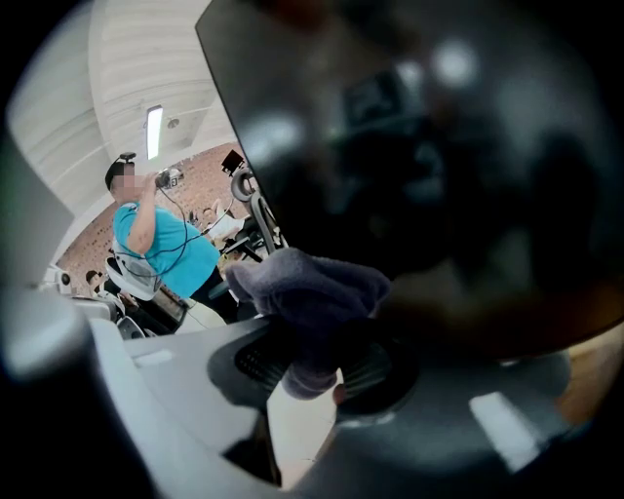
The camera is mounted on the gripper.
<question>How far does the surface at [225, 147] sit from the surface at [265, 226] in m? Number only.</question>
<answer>3.71</answer>
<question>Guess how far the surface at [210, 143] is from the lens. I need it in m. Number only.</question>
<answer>2.60</answer>
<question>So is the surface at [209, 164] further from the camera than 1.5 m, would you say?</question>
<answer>Yes</answer>
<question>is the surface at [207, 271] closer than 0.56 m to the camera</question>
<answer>No</answer>
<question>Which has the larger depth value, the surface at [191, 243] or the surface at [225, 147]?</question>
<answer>surface at [225, 147]</answer>
